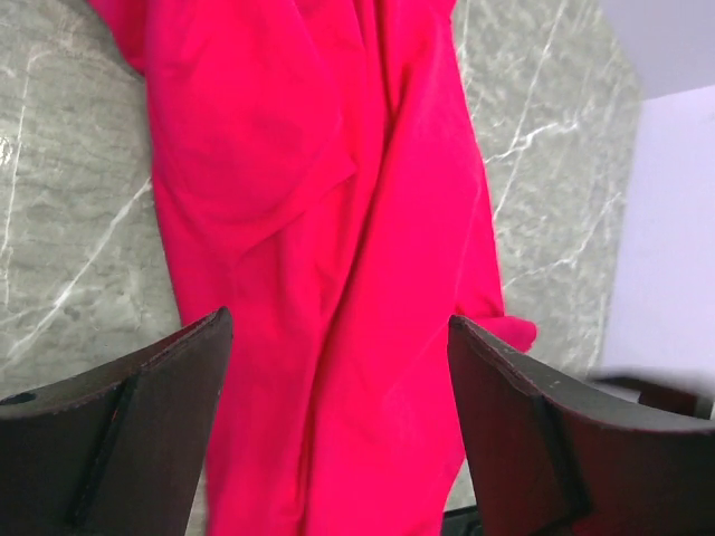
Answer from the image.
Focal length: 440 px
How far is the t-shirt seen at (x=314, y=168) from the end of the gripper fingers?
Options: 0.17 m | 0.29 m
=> 0.17 m
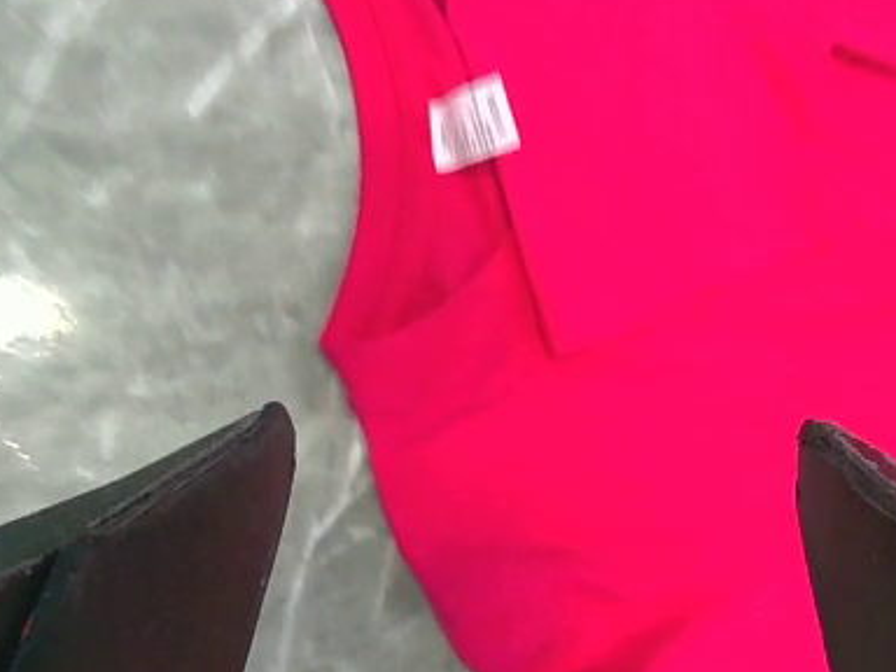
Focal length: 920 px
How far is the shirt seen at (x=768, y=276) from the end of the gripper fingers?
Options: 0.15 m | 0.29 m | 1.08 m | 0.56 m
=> 0.29 m
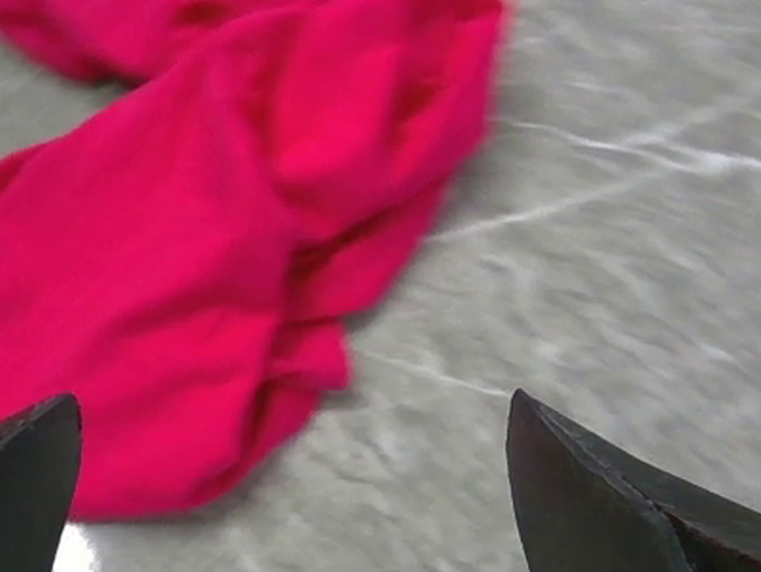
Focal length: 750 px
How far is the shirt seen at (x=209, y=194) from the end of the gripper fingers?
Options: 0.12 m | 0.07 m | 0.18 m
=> 0.18 m
